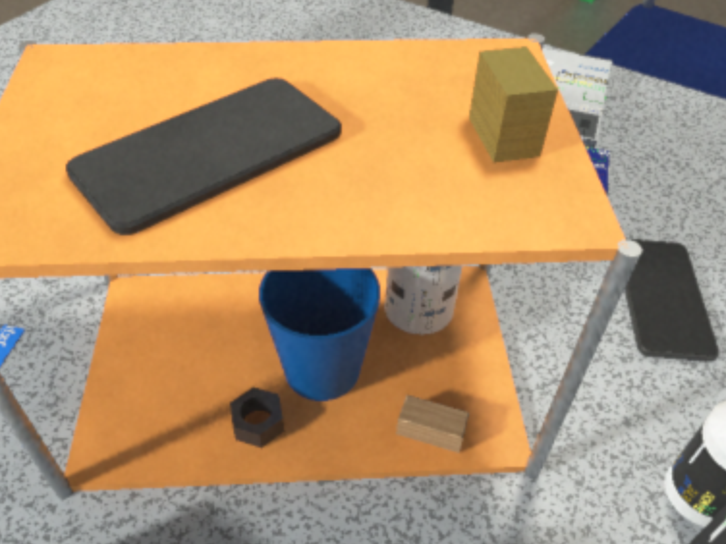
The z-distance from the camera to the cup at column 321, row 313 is fifty-nine centimetres.
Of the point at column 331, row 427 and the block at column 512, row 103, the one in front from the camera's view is the block at column 512, row 103.
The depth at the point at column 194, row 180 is thirty-eight centimetres.
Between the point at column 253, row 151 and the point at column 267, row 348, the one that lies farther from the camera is the point at column 267, row 348.
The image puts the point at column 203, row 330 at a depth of sixty-one centimetres.
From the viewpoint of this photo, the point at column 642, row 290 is sixty-six centimetres away.
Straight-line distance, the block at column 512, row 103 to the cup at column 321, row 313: twenty-seven centimetres.
